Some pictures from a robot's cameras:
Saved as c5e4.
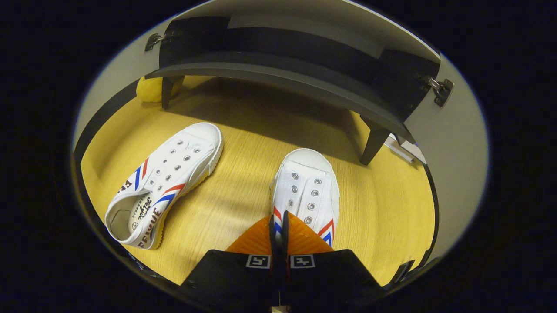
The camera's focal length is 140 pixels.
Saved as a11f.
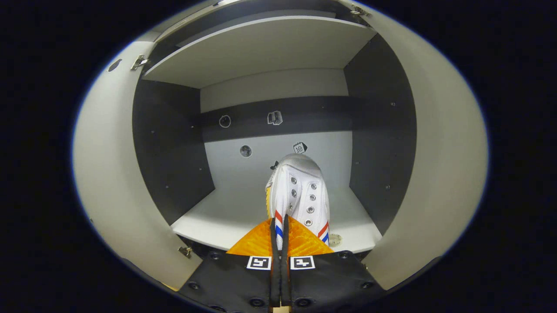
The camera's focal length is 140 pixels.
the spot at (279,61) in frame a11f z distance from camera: 28.0 cm
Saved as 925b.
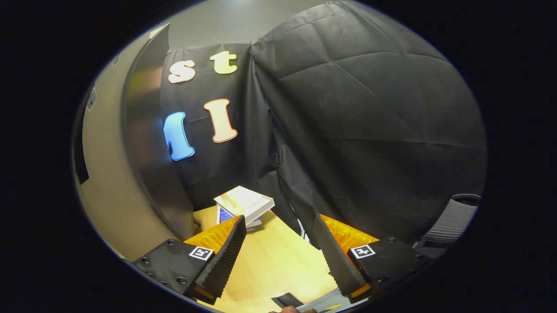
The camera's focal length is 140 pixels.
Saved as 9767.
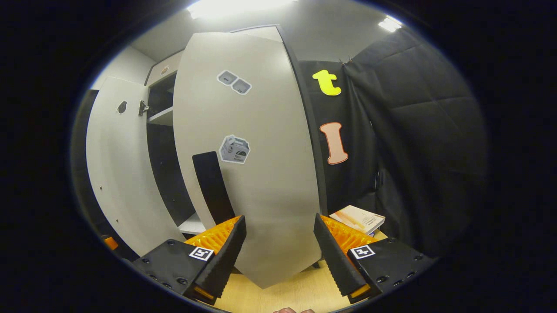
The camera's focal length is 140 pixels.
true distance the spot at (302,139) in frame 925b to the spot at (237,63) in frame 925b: 84.6 cm
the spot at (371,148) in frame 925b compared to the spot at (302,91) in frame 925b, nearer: the spot at (371,148) in frame 925b
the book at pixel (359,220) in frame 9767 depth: 54.6 cm
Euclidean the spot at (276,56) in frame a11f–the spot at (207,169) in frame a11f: 46.6 cm
